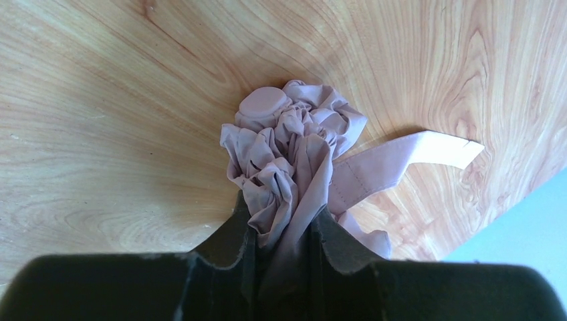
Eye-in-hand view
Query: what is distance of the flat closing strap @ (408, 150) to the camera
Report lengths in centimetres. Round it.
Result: 22 cm
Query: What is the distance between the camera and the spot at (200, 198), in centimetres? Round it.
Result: 15 cm
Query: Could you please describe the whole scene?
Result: A black gripper at the bottom of the view is closed around bunched, pale pinkish-lilac fabric that looks like a folded umbrella, with a round cap at its end and a flat strap sticking out to the right. It is over a light surface with a wood-grain pattern, and a pale blue area is visible past the edge at the lower right.
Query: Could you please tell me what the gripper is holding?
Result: A bunched, pale pink folded umbrella
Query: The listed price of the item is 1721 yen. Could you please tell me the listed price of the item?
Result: The listed price is 1721 yen.
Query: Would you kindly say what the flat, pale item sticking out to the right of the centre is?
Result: A fabric strap
